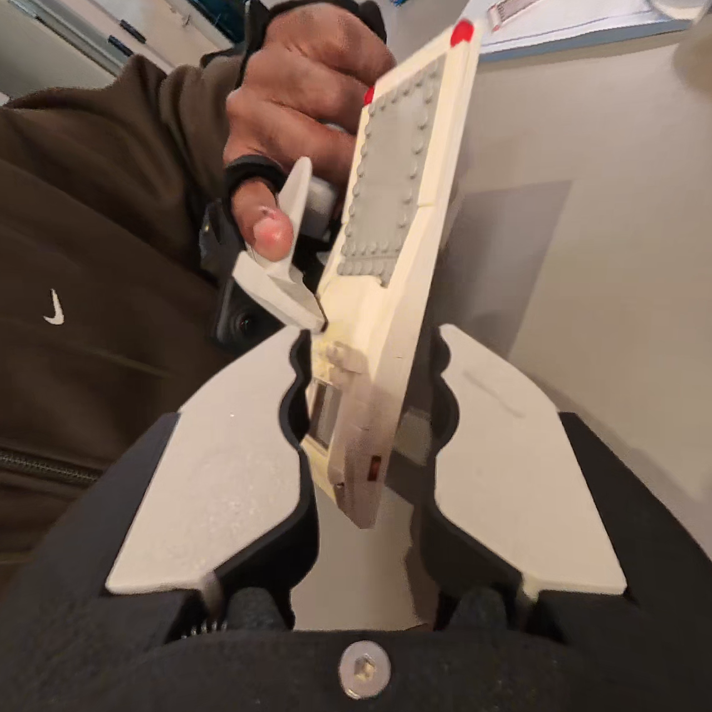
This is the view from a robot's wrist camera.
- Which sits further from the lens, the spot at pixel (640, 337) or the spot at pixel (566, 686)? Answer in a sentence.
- Seen from the camera, of the spot at pixel (566, 686) and the spot at pixel (640, 337) the further one is the spot at pixel (640, 337).
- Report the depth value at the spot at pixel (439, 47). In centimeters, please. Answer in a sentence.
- The scene depth at the spot at pixel (439, 47) is 14.5 cm.
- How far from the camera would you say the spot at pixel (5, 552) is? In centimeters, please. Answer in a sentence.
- The spot at pixel (5, 552) appears at a camera distance of 22.7 cm.
